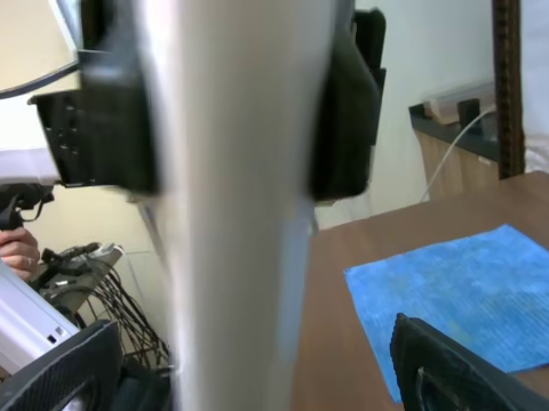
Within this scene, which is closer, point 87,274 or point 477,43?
point 87,274

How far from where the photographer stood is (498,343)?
469 millimetres

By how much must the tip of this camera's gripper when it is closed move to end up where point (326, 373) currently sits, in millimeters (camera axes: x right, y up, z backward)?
(74, -196, -407)

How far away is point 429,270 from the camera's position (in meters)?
0.643

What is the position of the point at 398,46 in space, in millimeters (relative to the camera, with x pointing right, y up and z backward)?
(438, 566, -1349)

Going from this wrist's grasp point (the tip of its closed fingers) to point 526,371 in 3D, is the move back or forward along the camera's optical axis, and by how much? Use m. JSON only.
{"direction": "forward", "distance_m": 0.331}

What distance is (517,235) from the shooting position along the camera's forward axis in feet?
2.159

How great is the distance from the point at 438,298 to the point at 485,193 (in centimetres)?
37.2

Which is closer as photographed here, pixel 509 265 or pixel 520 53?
pixel 509 265

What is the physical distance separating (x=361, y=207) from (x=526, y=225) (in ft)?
2.897

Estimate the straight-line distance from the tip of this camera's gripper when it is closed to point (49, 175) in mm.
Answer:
211

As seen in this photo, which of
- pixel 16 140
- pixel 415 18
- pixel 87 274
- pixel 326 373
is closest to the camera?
pixel 16 140

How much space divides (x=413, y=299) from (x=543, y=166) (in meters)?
0.500

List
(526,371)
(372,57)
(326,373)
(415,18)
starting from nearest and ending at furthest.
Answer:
(372,57), (526,371), (326,373), (415,18)

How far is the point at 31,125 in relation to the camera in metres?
0.237

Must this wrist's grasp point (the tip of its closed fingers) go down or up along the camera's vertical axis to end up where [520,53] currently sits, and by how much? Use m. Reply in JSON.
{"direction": "up", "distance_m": 0.352}

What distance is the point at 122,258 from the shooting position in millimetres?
1406

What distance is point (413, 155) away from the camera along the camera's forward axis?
1491 mm

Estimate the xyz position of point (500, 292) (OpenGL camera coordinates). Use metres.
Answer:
(0.322, -0.125, -0.546)

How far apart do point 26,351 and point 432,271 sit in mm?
579

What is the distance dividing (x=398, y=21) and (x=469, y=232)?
92.6 cm

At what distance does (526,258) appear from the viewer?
596mm

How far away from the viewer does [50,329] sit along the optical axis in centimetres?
34.7

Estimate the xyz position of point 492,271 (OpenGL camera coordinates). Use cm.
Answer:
(33.8, -10.2, -59.4)

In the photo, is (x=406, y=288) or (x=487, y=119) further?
(x=487, y=119)

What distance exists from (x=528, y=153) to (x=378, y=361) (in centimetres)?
66.0

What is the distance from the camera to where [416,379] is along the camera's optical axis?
0.098 metres
